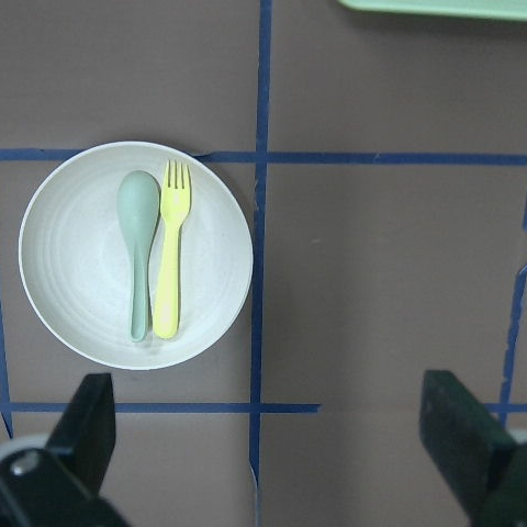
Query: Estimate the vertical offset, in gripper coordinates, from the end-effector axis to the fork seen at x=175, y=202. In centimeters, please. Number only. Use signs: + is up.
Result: 3.0
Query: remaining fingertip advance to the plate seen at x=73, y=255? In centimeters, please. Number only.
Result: 29.7
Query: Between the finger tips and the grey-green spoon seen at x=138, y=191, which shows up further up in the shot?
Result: The grey-green spoon seen at x=138, y=191.
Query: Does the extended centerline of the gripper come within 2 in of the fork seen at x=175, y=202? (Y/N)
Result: N.
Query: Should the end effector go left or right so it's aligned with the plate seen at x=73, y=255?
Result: left
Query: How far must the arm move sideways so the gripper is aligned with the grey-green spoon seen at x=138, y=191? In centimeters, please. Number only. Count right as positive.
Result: -9.5
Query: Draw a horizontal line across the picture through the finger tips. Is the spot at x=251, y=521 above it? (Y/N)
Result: N.
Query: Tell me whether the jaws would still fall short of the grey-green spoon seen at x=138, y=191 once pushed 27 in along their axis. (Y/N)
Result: N.
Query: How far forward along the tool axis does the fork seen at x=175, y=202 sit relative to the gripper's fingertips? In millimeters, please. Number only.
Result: 289
